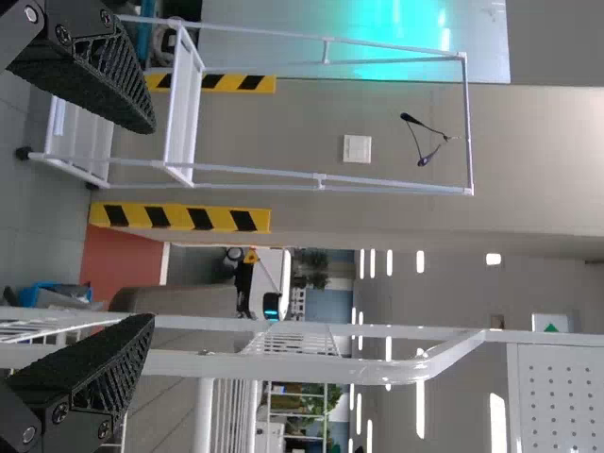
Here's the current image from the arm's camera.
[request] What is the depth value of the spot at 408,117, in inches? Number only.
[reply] 63.7
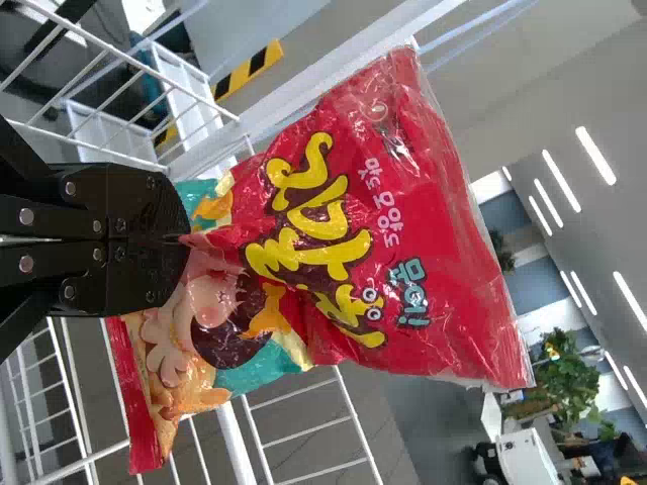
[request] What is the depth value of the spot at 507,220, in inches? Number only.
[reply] 465.6
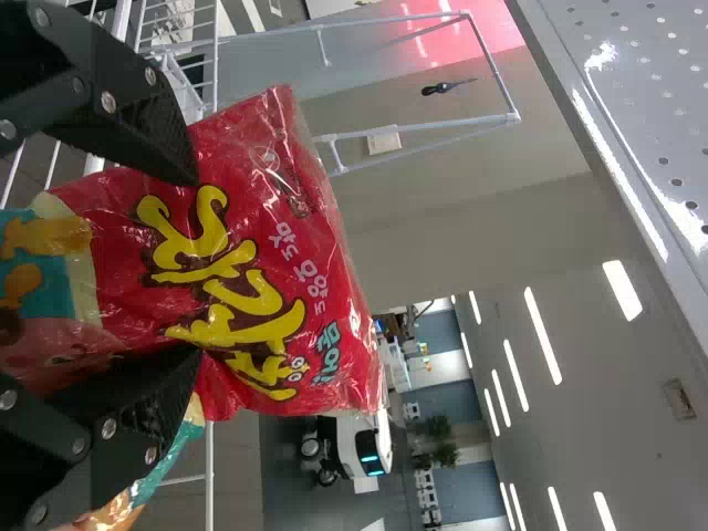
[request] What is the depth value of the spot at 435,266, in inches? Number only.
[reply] 71.0
